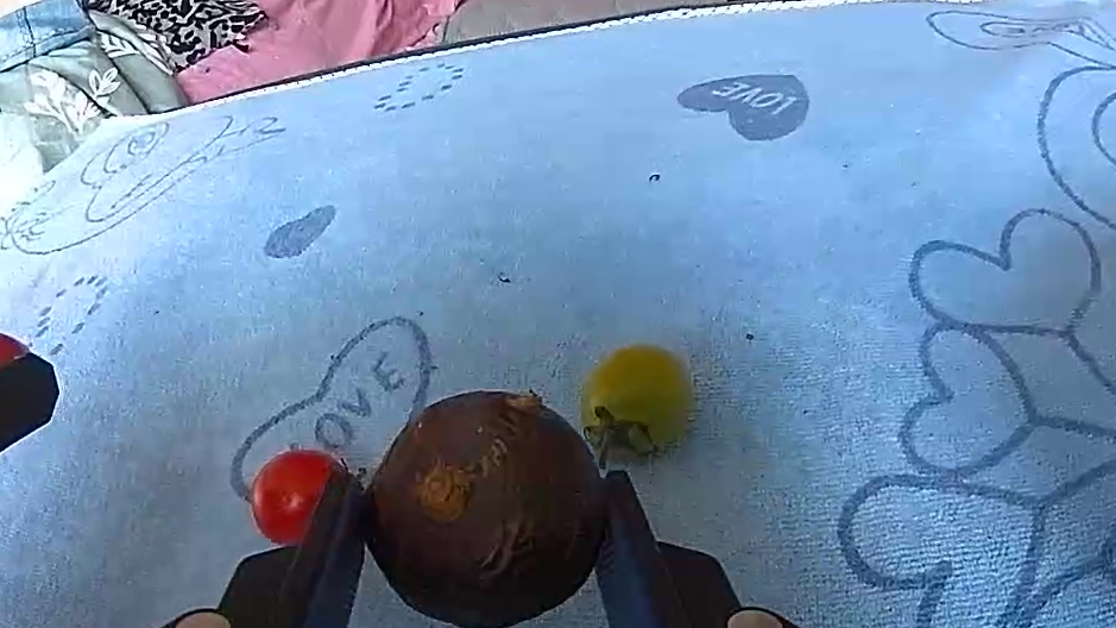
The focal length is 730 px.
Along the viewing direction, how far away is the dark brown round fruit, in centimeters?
10.5 centimeters
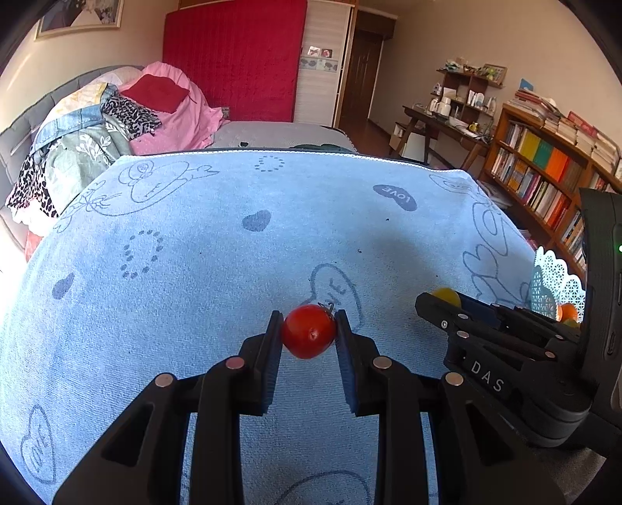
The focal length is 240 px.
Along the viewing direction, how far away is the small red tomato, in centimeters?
10.6 centimeters
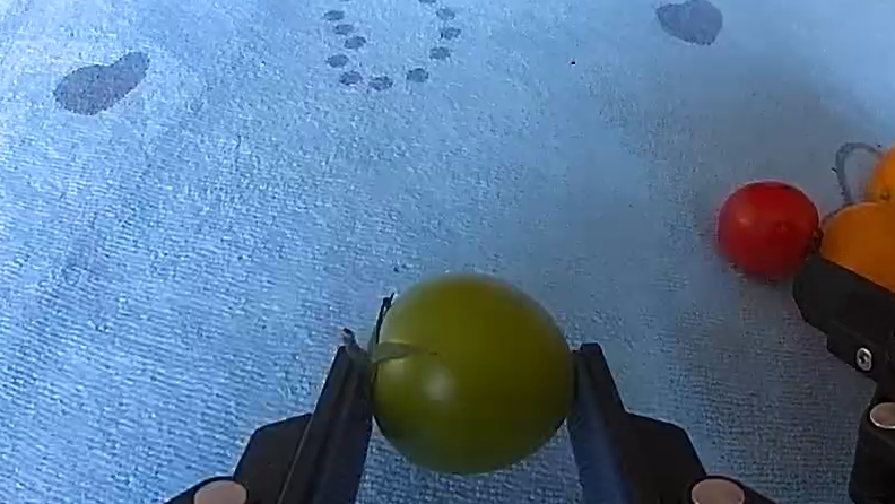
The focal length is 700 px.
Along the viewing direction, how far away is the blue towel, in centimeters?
23.3 centimeters
